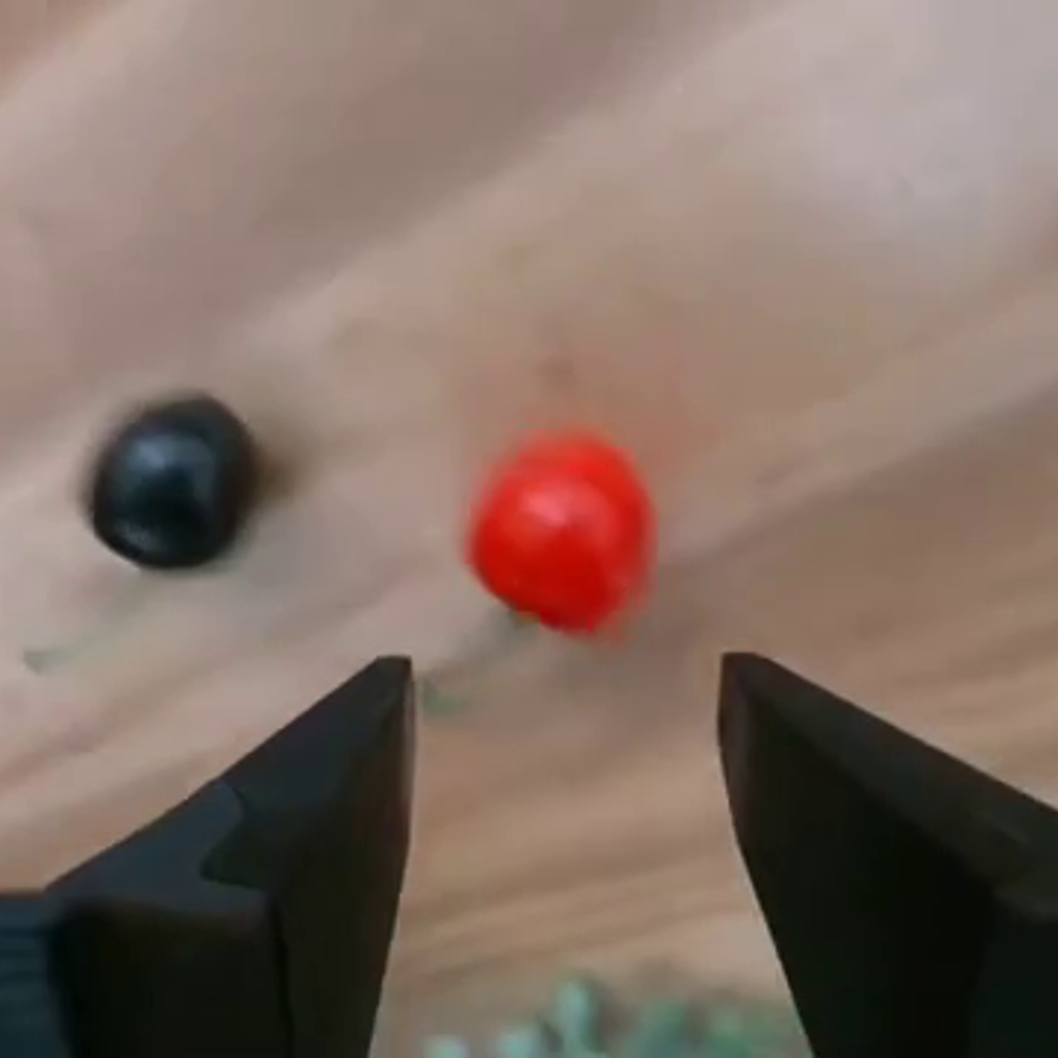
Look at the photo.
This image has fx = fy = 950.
[request] Does the dark berry need moving right or left to be centred horizontally in the frame?
[reply] right
[request] If the fingers spread to 1 cm, is the dark berry narrow enough for them? (Y/N)
[reply] N
[request] I need to know whether the red ball is too wide for fingers that open to 4 cm. Is it? (Y/N)
[reply] N
[request] To place the dark berry at the red ball, which direction across the image would it travel, left or right?
[reply] right
